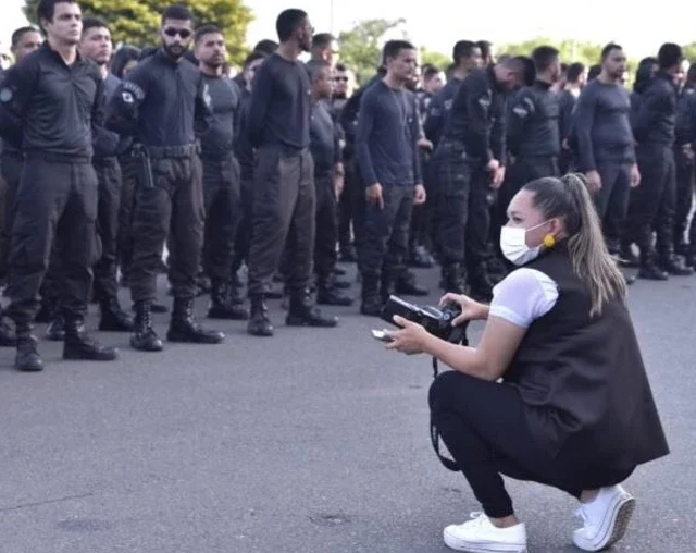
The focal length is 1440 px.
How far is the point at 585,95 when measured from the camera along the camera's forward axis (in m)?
12.1

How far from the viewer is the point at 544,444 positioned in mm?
4938

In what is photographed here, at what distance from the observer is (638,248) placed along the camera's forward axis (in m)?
13.4

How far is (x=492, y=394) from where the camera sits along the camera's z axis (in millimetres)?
5062

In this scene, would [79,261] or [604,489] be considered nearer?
[604,489]

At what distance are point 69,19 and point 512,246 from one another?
386cm

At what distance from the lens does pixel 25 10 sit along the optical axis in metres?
38.6

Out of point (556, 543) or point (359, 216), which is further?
point (359, 216)

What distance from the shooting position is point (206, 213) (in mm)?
10281

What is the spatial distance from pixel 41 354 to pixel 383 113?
10.3 feet

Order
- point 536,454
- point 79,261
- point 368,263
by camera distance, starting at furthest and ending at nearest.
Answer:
point 368,263 > point 79,261 > point 536,454

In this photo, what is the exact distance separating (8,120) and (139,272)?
1.27m

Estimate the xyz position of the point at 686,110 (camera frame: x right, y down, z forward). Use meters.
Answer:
(3.19, -1.56, 13.55)

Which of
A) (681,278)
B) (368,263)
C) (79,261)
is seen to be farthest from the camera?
(681,278)

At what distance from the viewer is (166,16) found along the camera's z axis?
8805mm

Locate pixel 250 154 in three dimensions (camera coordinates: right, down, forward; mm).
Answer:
(-762, -958, 11266)

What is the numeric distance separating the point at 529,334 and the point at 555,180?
22.7 inches

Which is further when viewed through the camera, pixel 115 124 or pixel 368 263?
pixel 368 263

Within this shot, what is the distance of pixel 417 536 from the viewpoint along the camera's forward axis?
17.4ft

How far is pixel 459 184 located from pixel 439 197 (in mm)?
327

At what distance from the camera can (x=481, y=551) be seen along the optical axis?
5.15m

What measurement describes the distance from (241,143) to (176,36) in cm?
264

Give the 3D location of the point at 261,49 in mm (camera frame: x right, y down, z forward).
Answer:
(-784, -2057, 13055)
